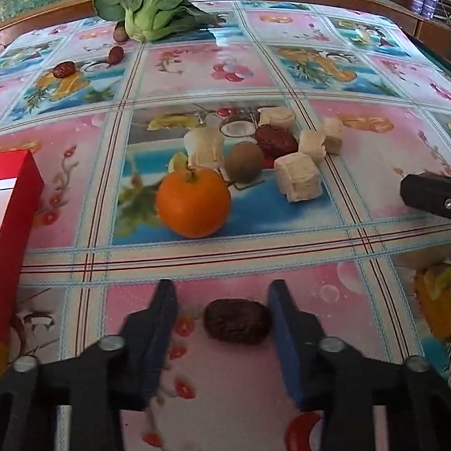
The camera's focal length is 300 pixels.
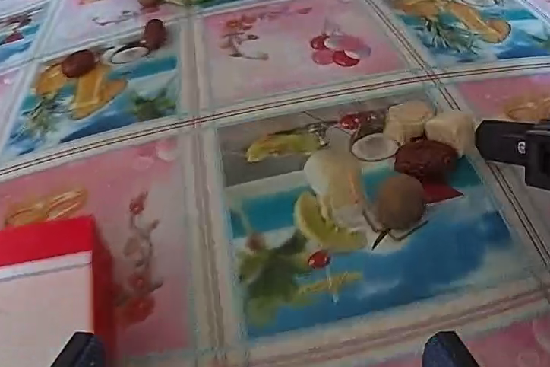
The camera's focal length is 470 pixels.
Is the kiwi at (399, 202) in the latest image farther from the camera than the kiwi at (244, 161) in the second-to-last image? Yes.
